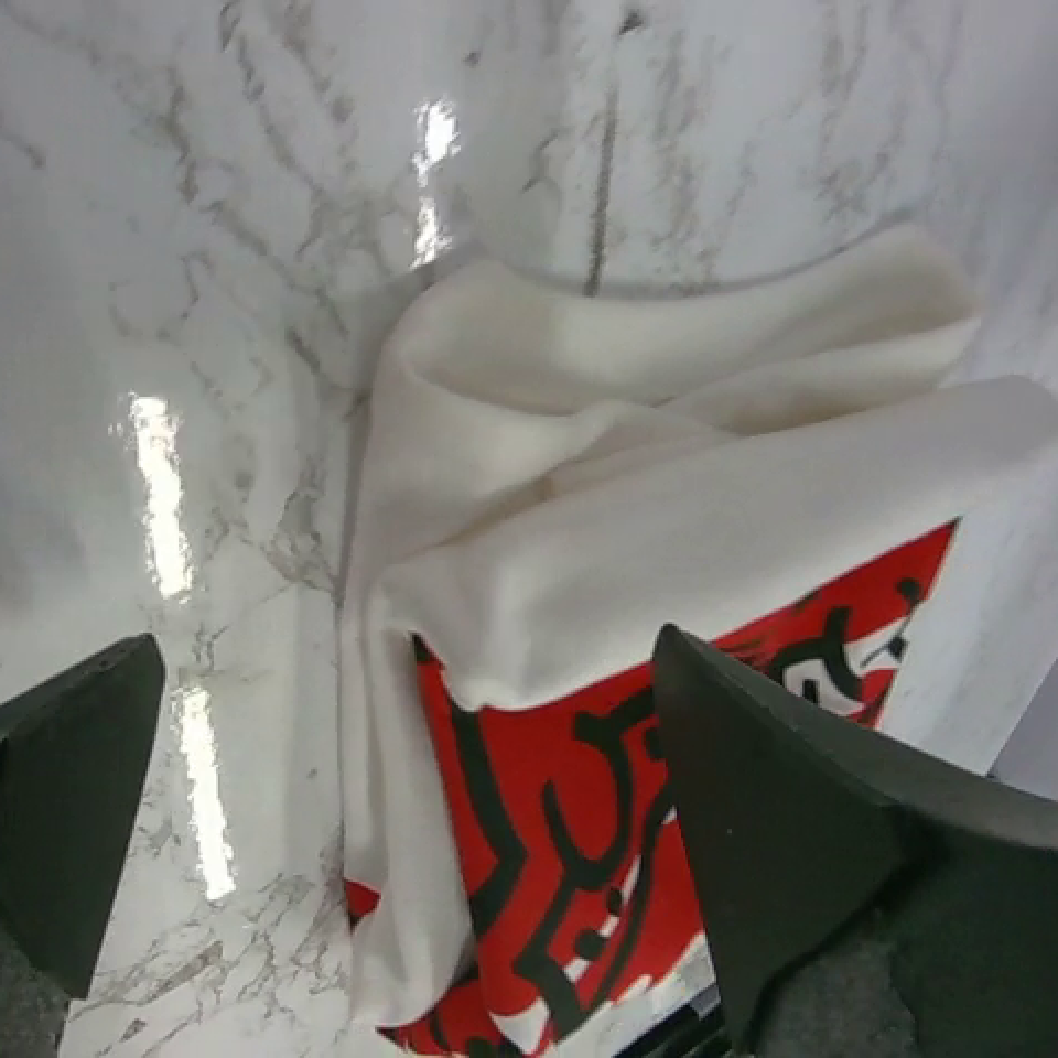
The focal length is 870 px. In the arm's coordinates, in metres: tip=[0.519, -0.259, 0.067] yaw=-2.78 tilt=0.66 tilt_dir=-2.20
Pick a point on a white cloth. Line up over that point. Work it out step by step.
White cloth: pixel (591, 472)
Going straight down, the gripper lands at: (291, 533)
Gap right in the image ~ 0.063 m
Gap up in the image ~ 0.006 m
Image right, in the arm's axes = (cos(yaw), sin(yaw)) = (cos(-2.78), sin(-2.78)) = (-0.935, -0.354)
Image up, in the arm's axes = (-sin(yaw), cos(yaw)) = (0.354, -0.935)
Move = gap right * image right + gap up * image up = 0.063 * (-0.935, -0.354) + 0.006 * (0.354, -0.935) = (-0.057, -0.028) m
New position = tip + move = (0.519, -0.259) + (-0.057, -0.028) = (0.462, -0.287) m
Distance to move = sqrt((-0.057)**2 + (-0.028)**2) = 0.064 m
Lined up already (within 0.02 m)? 0.064 >= 0.02, so no
